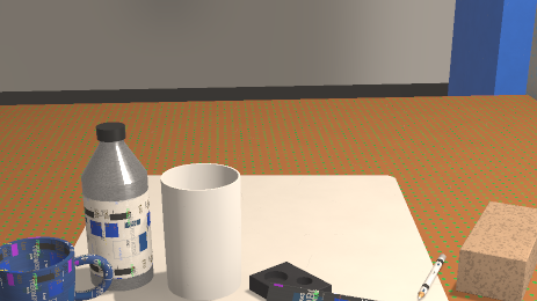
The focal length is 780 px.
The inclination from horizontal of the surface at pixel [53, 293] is 85 deg.
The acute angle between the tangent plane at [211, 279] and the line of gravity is 1 deg.
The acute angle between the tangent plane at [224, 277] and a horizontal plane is 89 deg.
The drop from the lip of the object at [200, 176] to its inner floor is 12.1 cm.
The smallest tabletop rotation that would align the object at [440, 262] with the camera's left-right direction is 66 deg.
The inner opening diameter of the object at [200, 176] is 7.9 cm.
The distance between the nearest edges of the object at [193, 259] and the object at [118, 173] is 1.8 cm.
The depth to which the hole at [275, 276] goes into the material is 0.8 cm.
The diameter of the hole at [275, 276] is 2.6 cm.
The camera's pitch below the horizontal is 18 deg.
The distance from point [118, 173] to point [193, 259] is 11.7 cm.
